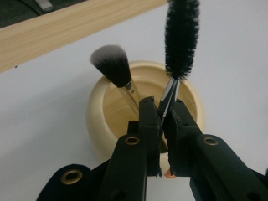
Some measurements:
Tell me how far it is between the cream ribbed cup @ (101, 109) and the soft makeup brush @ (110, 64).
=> 3.4 centimeters
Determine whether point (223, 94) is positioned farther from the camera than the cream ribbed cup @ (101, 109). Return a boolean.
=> true
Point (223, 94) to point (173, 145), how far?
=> 23.9 centimeters
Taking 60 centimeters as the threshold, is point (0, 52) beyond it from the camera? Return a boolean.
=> false
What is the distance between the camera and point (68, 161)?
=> 21.1 centimeters
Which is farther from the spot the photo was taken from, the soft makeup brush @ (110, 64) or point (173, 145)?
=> the soft makeup brush @ (110, 64)
